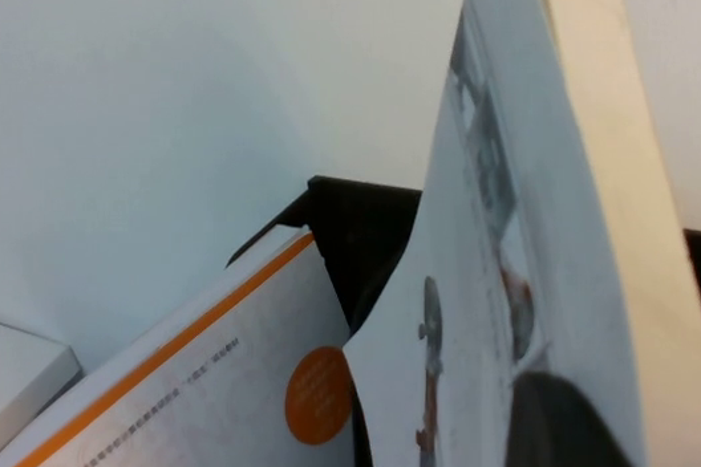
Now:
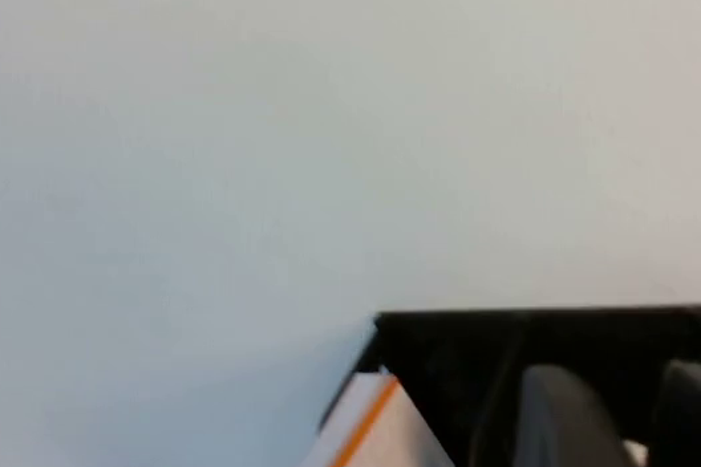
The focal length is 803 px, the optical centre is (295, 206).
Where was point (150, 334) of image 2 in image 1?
[104, 173]
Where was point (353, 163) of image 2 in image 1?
[323, 40]
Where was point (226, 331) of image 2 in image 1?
[175, 182]
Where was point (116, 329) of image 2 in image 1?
[72, 161]
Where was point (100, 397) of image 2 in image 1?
[47, 225]
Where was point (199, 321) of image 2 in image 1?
[152, 169]
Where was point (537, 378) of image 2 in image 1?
on the gripper
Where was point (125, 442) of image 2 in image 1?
[63, 273]
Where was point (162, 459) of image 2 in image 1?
[95, 296]
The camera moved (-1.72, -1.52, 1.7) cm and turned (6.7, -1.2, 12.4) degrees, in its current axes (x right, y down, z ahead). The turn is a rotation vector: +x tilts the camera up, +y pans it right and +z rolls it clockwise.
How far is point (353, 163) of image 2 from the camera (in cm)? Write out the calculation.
In image 1: (323, 40)
Lens distortion: small
With the camera's turn undone = (323, 40) rotated by (-6.7, 1.2, -12.4) degrees = (313, 131)
Shift in x = 313 - 353 = -40 px
Pixels from centre = 313 - 295 = 18 px
Depth = (focal length * move right - pixels from centre * move ahead) / shift = (803 * (-1.72) - 18 * 1.7) / (-40) = (-1381.16 - 30.6) / (-40) = -1411.76 / (-40) = 35.3 cm
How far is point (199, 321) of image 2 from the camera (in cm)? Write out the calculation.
In image 1: (152, 169)
Lens distortion: small
With the camera's turn undone = (152, 169) rotated by (-6.7, 1.2, -12.4) degrees = (174, 292)
Shift in y = 292 - 321 = -29 px
Pixels from centre = 292 - 206 = 86 px
Depth = (focal length * move down - pixels from centre * move ahead) / shift = (803 * (-1.52) - 86 * 1.7) / (-29) = (-1220.56 - 146.2) / (-29) = -1366.76 / (-29) = 47.1 cm
